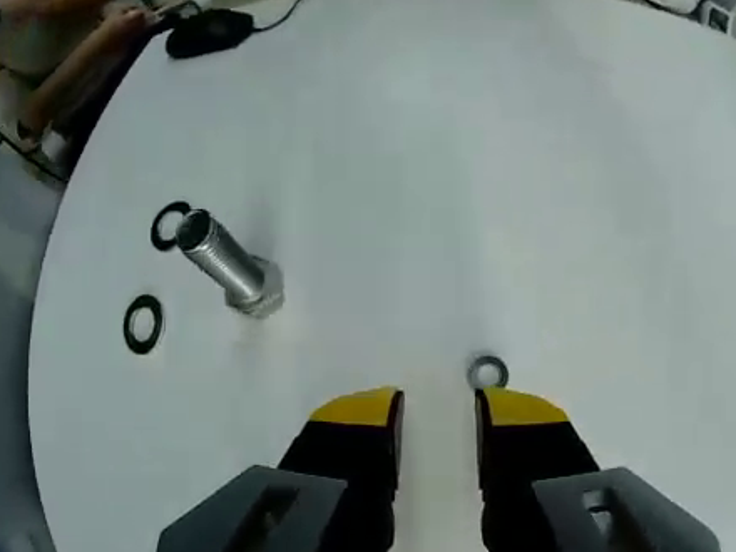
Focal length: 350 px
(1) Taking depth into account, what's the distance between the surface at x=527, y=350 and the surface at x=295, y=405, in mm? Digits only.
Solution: 113
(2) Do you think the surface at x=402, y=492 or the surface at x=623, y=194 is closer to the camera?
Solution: surface at x=402, y=492
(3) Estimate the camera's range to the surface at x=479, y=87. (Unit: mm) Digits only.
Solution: 223
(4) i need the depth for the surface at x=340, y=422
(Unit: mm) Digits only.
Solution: 90
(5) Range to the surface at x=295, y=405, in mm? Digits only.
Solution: 158
